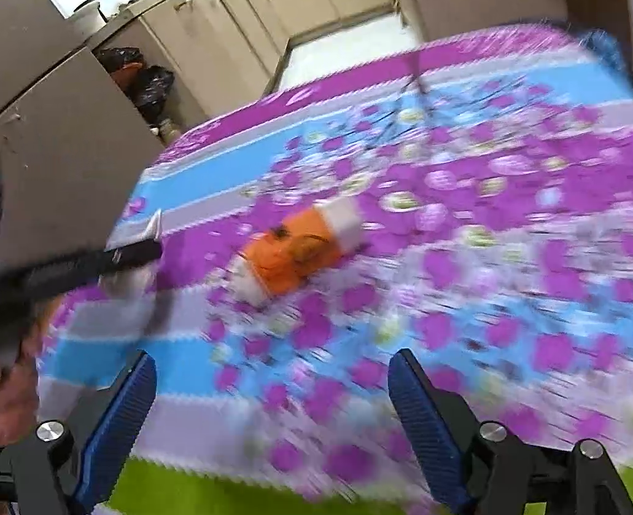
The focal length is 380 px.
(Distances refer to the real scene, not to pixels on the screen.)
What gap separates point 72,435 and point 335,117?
366 mm

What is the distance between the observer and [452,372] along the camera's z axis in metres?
0.171

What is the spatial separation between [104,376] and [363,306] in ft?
0.732

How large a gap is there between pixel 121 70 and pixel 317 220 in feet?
3.792

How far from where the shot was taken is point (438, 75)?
0.348 meters

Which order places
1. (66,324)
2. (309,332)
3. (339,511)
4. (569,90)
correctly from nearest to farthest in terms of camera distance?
(339,511), (309,332), (569,90), (66,324)

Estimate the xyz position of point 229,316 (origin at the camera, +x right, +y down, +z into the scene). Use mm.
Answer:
(-60, 41, 256)

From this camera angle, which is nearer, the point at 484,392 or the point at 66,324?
the point at 484,392

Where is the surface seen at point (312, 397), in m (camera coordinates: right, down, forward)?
(-0.001, 0.075, 0.193)

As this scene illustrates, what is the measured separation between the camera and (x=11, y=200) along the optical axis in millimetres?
512

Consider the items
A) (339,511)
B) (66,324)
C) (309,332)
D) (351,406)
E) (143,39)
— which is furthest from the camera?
(143,39)

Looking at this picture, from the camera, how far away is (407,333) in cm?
19.5

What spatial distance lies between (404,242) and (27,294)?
222 millimetres

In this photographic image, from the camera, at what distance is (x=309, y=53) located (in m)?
2.209

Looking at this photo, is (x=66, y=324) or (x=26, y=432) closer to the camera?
(x=26, y=432)

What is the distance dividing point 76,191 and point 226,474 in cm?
69.7

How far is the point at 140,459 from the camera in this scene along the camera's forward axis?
0.204 m

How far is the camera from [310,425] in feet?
0.600

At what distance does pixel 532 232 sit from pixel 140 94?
124.3cm

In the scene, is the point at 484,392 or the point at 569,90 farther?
the point at 569,90

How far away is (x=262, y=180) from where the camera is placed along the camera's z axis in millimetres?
352

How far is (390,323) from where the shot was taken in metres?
0.204

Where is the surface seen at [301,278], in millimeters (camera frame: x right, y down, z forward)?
(-9, 14, 242)
